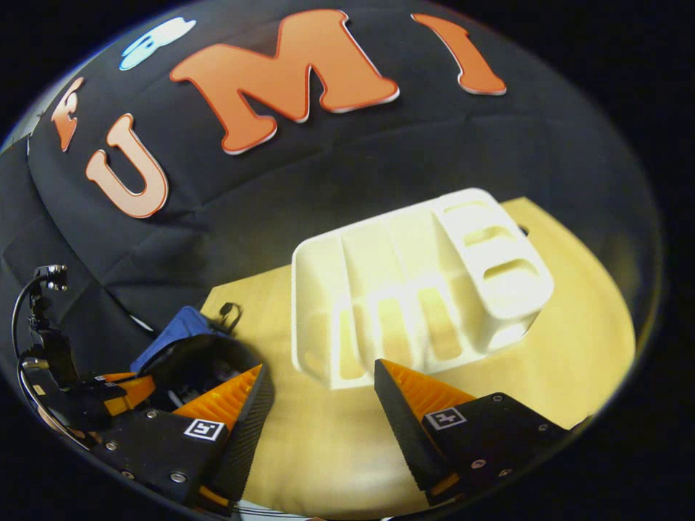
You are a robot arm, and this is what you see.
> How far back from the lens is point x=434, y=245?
39.2 cm
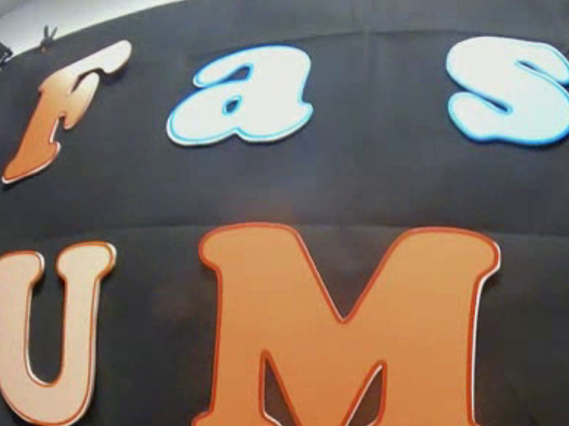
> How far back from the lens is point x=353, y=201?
60.0 cm
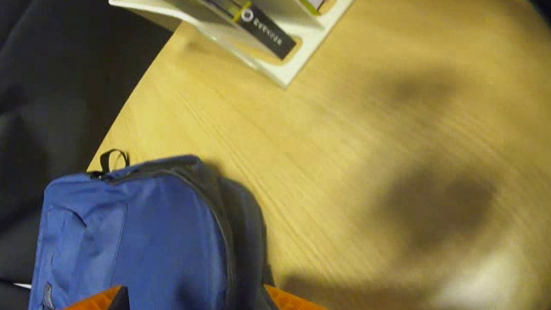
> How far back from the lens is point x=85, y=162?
56.8 cm
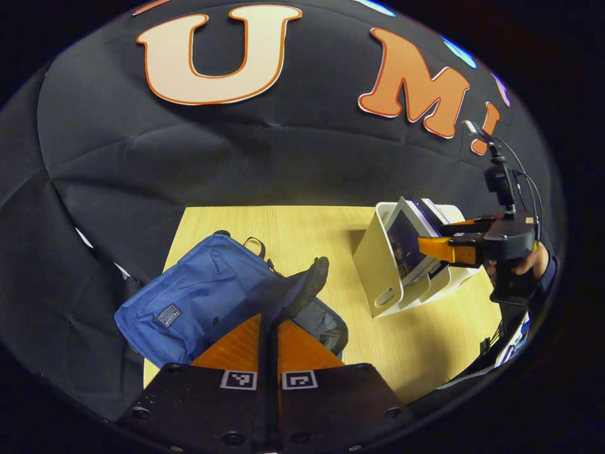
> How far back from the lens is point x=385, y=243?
40.9 cm
